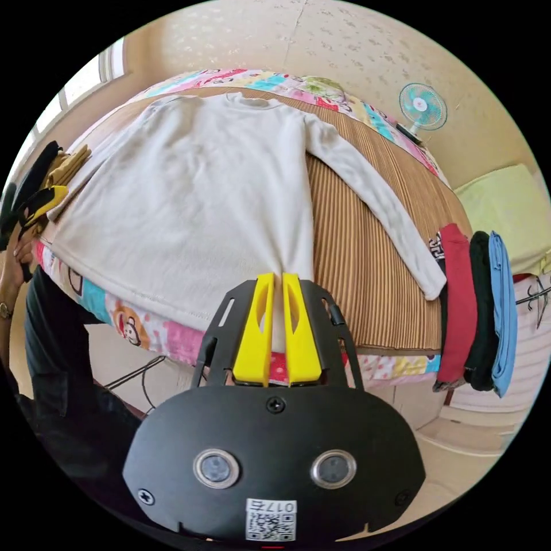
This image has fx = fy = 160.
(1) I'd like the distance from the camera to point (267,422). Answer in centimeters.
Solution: 3.9 cm, roughly.
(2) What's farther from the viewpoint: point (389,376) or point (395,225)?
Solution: Point (395,225), it's more distant.
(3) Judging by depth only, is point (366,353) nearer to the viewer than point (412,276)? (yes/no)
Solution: yes
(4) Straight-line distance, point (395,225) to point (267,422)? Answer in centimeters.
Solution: 35.9 cm or so.
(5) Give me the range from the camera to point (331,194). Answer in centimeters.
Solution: It's roughly 24.1 cm from the lens.
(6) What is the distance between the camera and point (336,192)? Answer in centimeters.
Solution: Around 24.5 cm.
